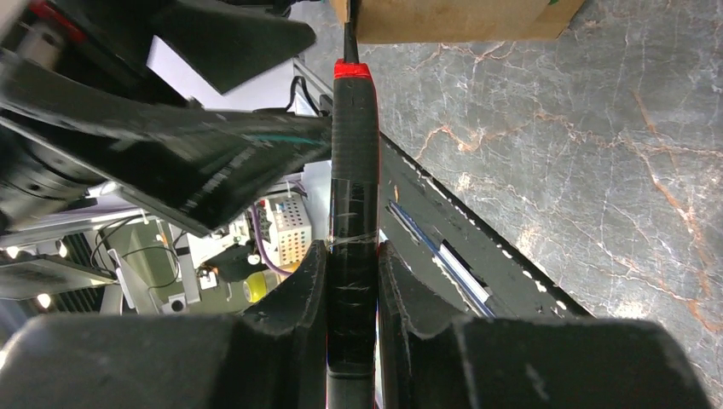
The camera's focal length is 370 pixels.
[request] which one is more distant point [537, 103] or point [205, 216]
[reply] Point [537, 103]
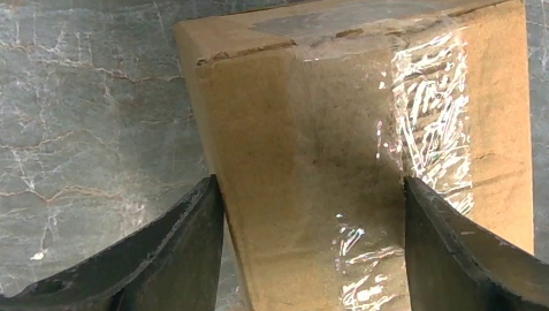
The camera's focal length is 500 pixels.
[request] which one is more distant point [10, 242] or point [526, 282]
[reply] Point [10, 242]
